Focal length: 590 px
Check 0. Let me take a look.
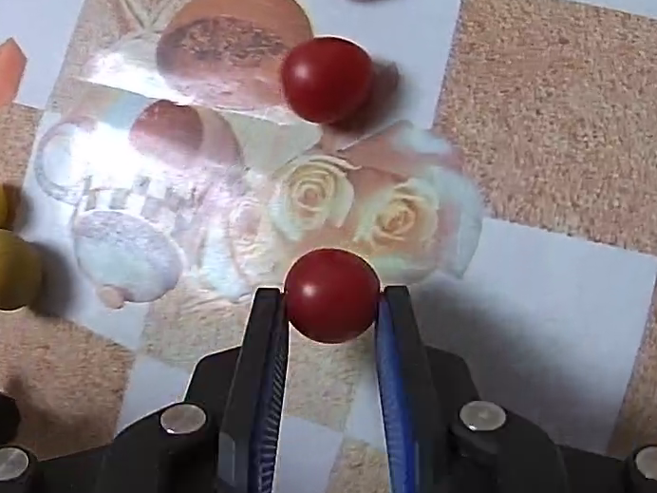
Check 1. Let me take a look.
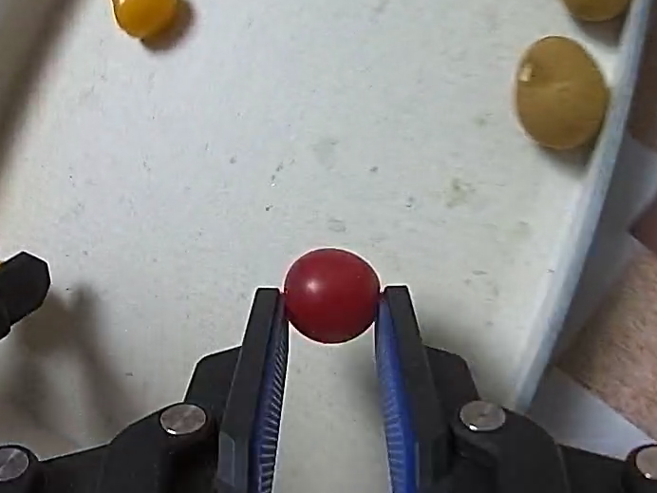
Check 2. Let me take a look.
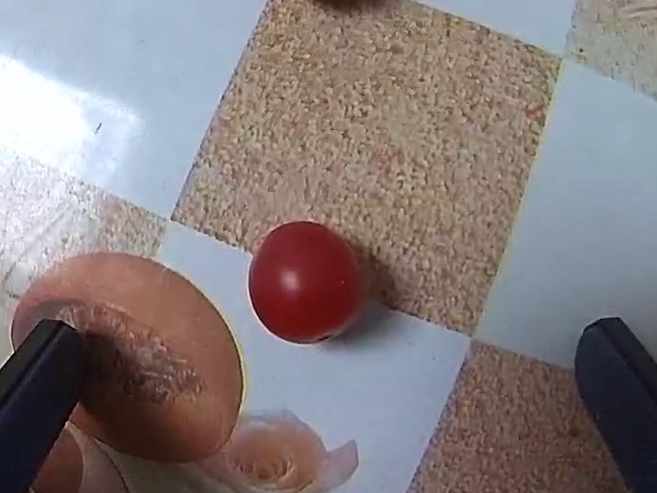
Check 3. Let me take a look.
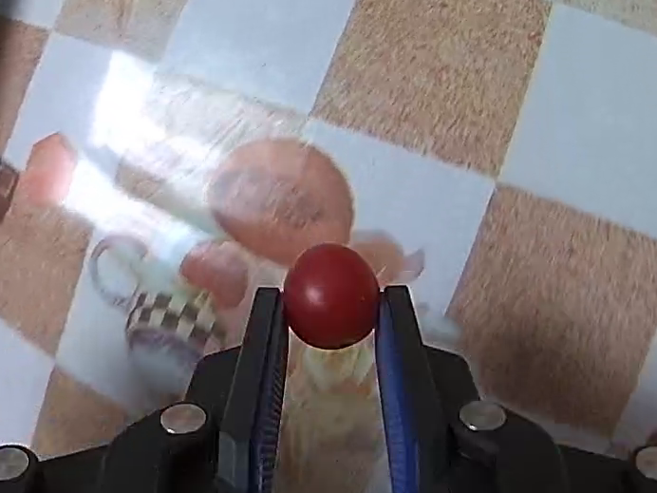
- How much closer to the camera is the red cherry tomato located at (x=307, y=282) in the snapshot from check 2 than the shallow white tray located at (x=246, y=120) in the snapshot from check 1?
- 0.082 m
